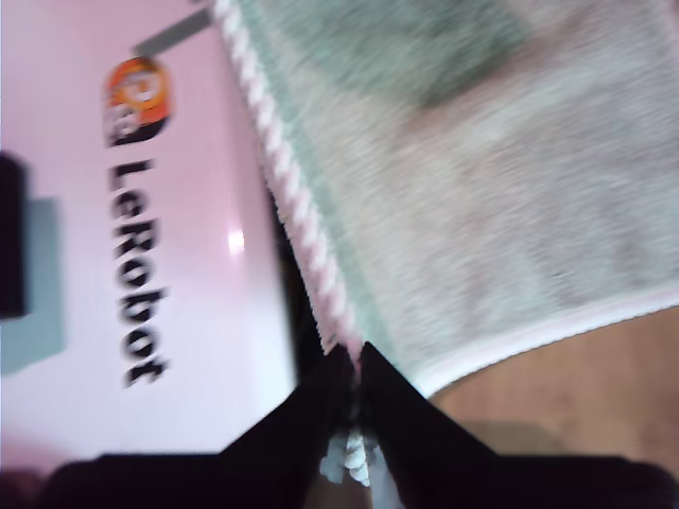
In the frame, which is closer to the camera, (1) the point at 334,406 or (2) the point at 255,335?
(1) the point at 334,406

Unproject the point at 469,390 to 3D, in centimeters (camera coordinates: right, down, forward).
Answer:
(6.0, 6.5, 23.5)

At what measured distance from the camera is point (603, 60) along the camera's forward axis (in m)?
0.240

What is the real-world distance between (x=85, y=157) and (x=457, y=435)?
9.88 inches

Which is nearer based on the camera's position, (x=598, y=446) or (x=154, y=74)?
(x=598, y=446)

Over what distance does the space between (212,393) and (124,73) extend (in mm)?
179

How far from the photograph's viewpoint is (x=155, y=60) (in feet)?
0.867

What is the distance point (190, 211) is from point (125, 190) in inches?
1.44

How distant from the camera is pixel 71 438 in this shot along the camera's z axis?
23.7 centimetres

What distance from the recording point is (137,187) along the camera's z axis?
0.837 ft

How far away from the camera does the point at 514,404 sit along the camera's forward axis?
233 millimetres

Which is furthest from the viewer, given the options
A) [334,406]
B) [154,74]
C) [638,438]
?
[154,74]

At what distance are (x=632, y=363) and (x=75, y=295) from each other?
0.916 ft

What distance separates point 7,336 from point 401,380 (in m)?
0.234

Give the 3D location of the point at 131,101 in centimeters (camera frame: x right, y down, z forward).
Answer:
(-11.7, -8.5, 26.2)

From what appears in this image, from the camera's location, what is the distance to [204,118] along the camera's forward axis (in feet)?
0.851

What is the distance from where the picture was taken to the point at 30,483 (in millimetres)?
236

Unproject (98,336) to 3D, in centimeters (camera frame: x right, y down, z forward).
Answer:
(-12.6, 4.0, 24.4)

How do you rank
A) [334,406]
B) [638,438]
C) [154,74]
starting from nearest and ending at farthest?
[334,406] → [638,438] → [154,74]

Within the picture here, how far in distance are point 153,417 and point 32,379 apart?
6.6 centimetres

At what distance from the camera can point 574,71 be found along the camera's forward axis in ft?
0.785

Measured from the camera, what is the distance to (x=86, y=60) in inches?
10.47
